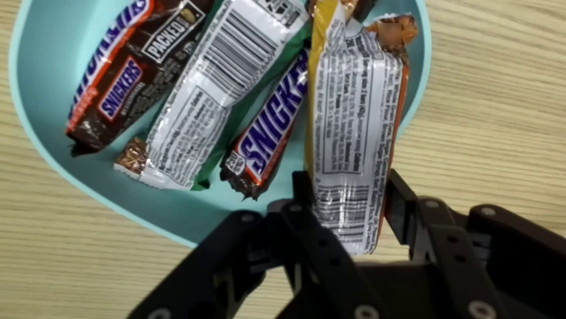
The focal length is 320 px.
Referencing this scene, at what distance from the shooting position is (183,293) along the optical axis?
82 mm

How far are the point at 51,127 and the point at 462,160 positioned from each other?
24.4 cm

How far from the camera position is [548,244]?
9.9 cm

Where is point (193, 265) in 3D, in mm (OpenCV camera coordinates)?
(-27, 32, 93)

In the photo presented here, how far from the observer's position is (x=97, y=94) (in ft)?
0.508

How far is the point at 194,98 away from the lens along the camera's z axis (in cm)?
15.5

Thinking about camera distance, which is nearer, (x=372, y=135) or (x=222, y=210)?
(x=372, y=135)

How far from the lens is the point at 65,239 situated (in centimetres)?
21.3

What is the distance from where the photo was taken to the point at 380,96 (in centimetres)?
12.5

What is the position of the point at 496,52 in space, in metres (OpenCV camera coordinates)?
(0.127, -0.062, 0.194)

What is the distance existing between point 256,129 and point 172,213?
0.249 ft

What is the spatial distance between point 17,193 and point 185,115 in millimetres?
133

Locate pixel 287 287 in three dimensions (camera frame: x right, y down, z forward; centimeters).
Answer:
(0.1, 9.6, 23.5)

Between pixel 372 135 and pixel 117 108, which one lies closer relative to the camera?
pixel 372 135

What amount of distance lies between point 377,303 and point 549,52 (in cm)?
21.1

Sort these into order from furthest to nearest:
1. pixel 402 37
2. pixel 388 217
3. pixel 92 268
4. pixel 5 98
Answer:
1. pixel 92 268
2. pixel 5 98
3. pixel 388 217
4. pixel 402 37

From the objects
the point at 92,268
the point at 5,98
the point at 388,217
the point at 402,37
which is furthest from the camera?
the point at 92,268

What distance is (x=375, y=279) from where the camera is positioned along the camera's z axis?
0.088 metres

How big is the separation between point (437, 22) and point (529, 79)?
72 millimetres

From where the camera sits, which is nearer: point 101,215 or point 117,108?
point 117,108

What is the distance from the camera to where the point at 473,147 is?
0.211m

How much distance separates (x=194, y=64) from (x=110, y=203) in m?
0.090

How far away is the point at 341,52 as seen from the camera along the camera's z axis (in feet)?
0.404
